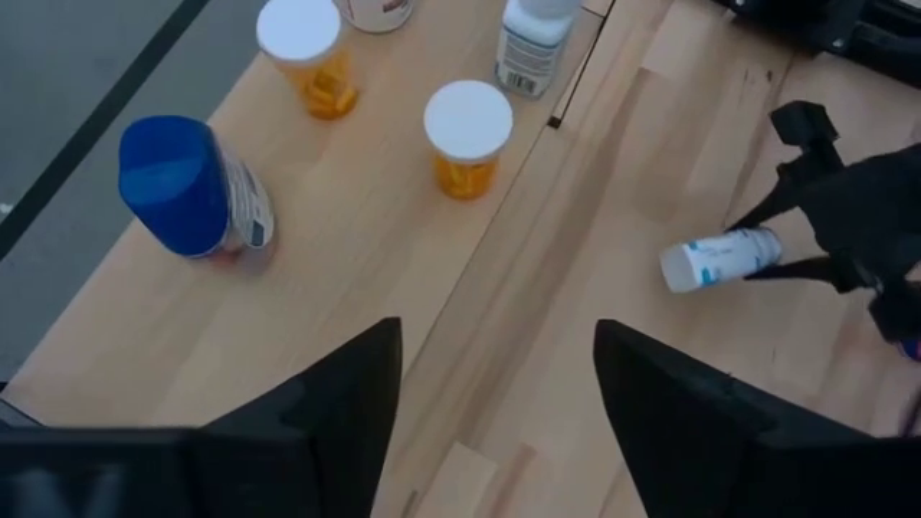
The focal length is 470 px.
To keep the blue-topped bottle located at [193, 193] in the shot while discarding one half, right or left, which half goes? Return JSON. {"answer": "right"}
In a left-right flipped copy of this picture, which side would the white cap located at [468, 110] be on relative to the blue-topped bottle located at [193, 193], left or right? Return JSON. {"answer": "left"}
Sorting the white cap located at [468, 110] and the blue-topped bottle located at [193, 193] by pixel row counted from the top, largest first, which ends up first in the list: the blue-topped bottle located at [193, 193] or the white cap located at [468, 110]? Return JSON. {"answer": "the blue-topped bottle"}
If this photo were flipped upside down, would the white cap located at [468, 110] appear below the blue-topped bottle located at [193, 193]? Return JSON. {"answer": "yes"}
